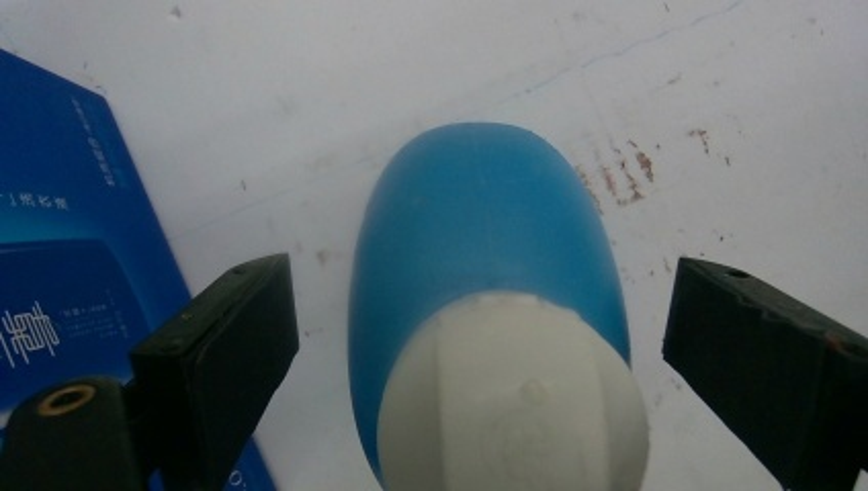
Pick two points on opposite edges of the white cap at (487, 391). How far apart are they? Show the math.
Real size: about 2.7 cm
Edge pixels: (385, 391), (637, 391)
Apparent size = 637 - 385 = 252 px
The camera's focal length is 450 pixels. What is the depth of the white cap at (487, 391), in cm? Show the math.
Distance from the camera = focal length * real size / apparent size = 450 * 2.7 / 252 = 4.8 cm
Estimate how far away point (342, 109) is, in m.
0.240
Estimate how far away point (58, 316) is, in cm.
15.9
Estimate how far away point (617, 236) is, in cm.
23.9
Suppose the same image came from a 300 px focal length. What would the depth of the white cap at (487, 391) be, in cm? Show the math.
Distance from the camera = focal length * real size / apparent size = 300 * 2.7 / 252 = 3.2 cm
